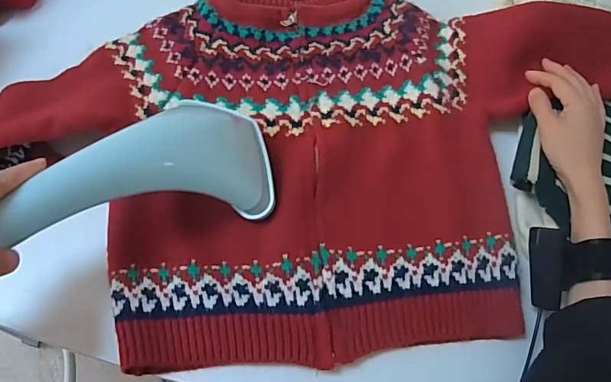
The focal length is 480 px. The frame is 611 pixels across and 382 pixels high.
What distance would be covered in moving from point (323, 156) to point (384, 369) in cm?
19.0

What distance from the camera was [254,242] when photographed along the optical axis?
0.391m

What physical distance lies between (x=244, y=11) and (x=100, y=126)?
20.6 centimetres

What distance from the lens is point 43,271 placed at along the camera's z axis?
362 millimetres

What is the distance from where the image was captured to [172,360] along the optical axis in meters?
0.341

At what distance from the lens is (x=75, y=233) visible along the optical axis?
38.2 cm

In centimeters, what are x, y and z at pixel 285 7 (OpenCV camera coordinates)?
(-2.2, -21.6, 52.8)

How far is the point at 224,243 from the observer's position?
1.277 feet

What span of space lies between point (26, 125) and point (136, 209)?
0.134m

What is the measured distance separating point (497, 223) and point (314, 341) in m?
0.200

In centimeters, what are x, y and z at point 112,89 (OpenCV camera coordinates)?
(-19.1, -10.3, 43.9)

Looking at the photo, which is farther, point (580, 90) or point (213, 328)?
point (580, 90)

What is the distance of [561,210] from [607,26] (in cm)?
22.6

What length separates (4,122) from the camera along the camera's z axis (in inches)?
15.03

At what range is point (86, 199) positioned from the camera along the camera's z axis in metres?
0.316

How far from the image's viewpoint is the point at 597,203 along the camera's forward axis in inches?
14.20

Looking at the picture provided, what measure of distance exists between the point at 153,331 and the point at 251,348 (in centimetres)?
7.8

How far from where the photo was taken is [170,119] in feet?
1.202

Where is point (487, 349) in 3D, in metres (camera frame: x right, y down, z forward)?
(0.156, 0.132, 0.366)
